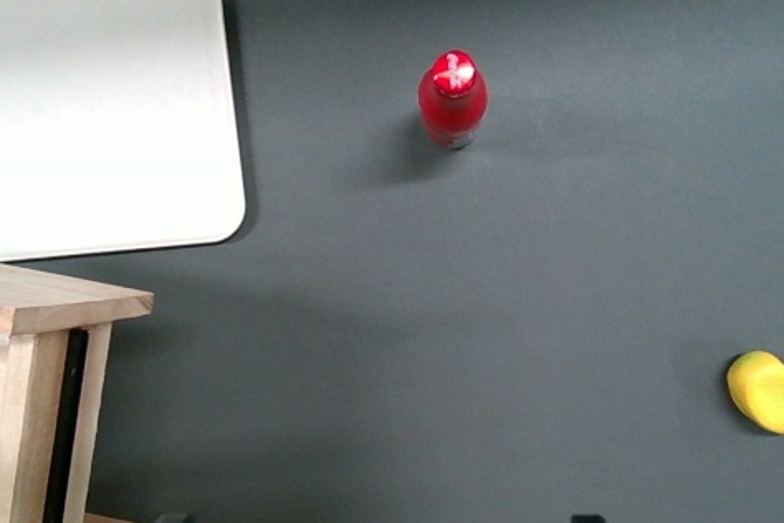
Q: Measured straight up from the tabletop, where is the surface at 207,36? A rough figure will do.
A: 0 mm
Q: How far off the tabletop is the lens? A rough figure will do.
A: 605 mm
